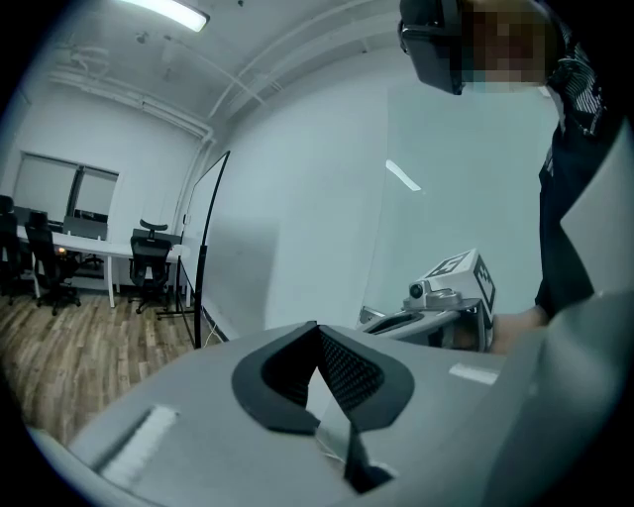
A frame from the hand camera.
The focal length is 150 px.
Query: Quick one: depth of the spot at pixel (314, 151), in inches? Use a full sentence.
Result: In camera coordinates, the spot at pixel (314, 151) has a depth of 40.0 inches.
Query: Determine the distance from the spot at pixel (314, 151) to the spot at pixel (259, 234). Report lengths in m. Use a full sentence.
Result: The spot at pixel (259, 234) lies at a distance from the spot at pixel (314, 151) of about 0.820 meters.
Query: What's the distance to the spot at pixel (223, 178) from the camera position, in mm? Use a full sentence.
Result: The spot at pixel (223, 178) appears at a camera distance of 2074 millimeters.
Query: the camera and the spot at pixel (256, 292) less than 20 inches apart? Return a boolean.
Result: False
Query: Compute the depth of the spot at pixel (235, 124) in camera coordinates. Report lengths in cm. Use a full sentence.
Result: The spot at pixel (235, 124) appears at a camera distance of 248.0 centimeters.
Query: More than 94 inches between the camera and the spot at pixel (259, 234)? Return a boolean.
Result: False
